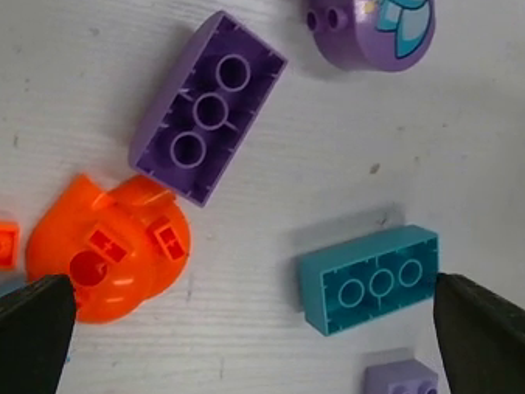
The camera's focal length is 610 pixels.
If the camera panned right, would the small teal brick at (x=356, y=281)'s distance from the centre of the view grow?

no

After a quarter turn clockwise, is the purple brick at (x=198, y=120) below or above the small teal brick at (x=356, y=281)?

above

